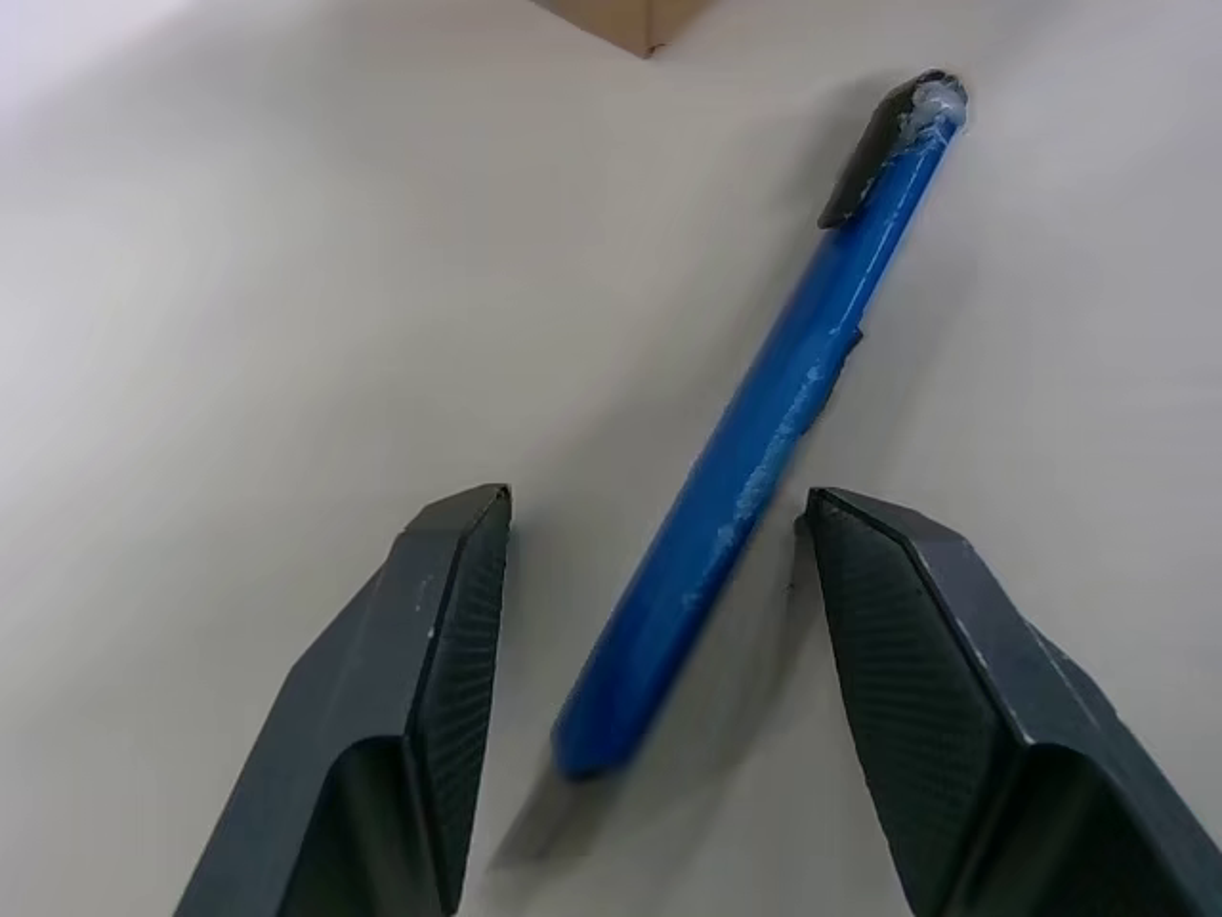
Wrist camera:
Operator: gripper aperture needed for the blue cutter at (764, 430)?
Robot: 0.011m
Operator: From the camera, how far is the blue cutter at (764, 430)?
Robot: 0.103m
